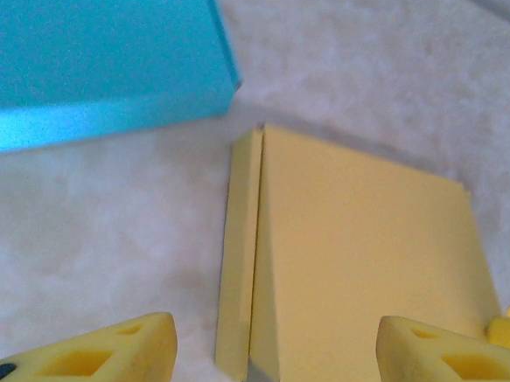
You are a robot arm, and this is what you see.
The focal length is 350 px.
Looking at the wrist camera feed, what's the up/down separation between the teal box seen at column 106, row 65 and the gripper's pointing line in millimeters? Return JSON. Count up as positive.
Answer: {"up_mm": 62}
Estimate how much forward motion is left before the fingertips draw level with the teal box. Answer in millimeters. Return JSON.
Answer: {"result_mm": 95}
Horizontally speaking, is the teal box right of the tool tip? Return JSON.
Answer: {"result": false}
